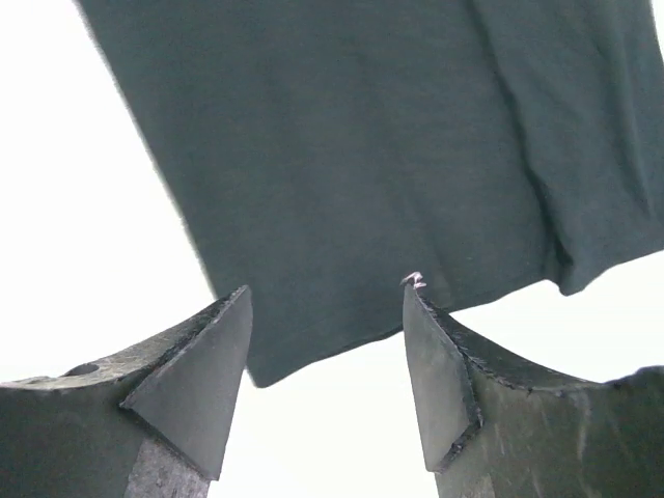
(1) How distant is pixel x=425, y=76 from the t-shirt at x=354, y=145? (Unit: inches) Just the number.
Solution: 2.1
(2) Is pixel x=507, y=57 set back farther from the camera than pixel x=116, y=471?
Solution: yes
(3) depth check: pixel x=302, y=333 vs pixel x=443, y=419, which is farther
Solution: pixel x=302, y=333
